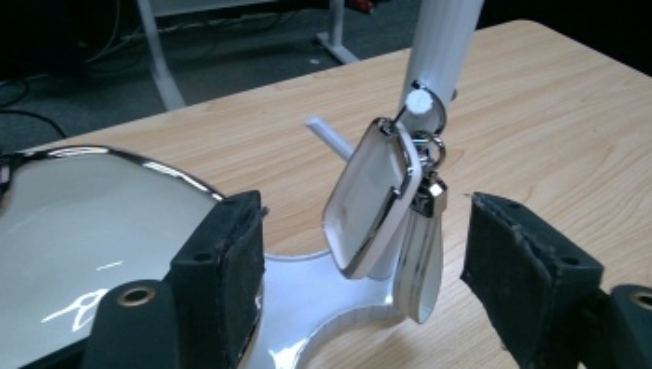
What's the distance to the silver key fob at (373, 200) from the camera position? In inches, please. Leave out the unit. 6
What's the depth of the surface at (312, 317) in this frame? In inches, please. Leave out the unit. 9
Give me the range from the camera to the surface at (196, 299). In inches, please. Leave out the unit. 3
Is the surface at (95, 109) in front of the surface at (272, 276), as seen from the camera? No.
Length of the straight line joining the surface at (272, 276) and the surface at (643, 323)? In inches, please. Leave out the unit. 8
Find the real distance, not the image one, between the silver key fob at (373, 200) and the surface at (90, 30). In inches, please. Leave out the unit. 73
From the camera's point of view, how much farther is the surface at (90, 30) than the surface at (274, 330)? In inches, please. Leave out the unit. 55
What's the depth of the surface at (643, 323) in this frame? In inches, please. Leave out the unit. 2
